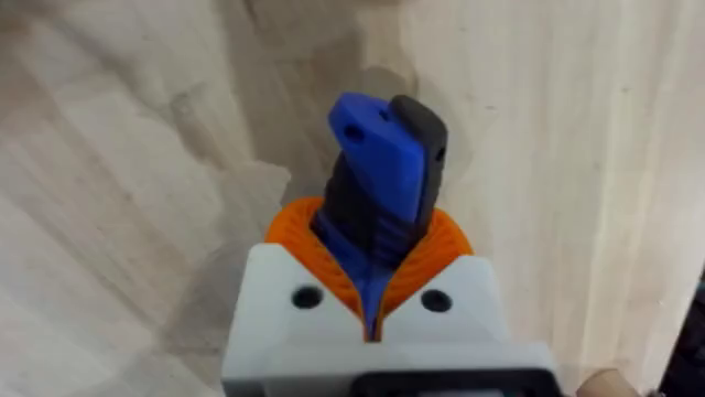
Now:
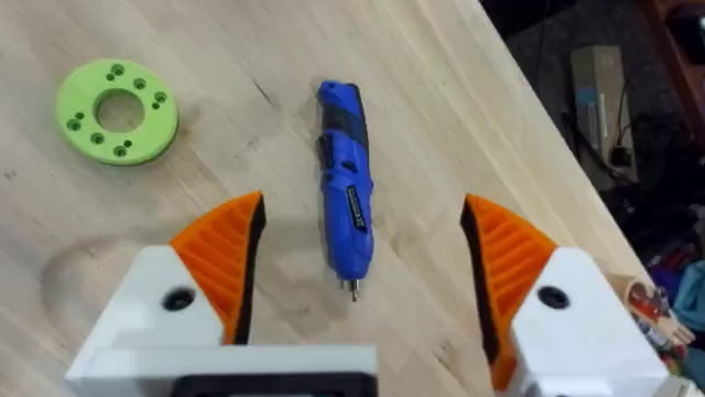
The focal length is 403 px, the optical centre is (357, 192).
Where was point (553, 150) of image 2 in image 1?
[676, 150]
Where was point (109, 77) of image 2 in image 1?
out of view
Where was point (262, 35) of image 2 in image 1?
out of view
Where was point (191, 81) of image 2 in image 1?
out of view
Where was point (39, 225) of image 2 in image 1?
out of view
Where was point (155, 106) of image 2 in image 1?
out of view
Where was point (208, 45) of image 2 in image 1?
out of view
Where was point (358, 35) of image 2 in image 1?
out of view
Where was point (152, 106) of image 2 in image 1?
out of view
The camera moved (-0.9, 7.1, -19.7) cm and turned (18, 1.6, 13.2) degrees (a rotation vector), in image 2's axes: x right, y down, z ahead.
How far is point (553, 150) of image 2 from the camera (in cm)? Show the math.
Same point in image 1: (676, 150)
Lens distortion: small
With the camera's turn undone = (676, 150) rotated by (-18, -1.6, -13.2) degrees = (652, 207)
Shift in x = 652 − 553 = 99 px
Pixels from centre = 652 − 357 = 295 px
Depth = (focal length × move right − pixels from centre × move ahead) / shift = (403 × (-0.9) − 295 × (-19.7)) / 99 = (-362.7 − (-5811.5)) / 99 = 5448.8 / 99 = 55.0 cm
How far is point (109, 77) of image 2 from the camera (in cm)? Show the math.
Same point in image 1: out of view, so can't triangulate
Depth by eye ≈ 31.8 cm
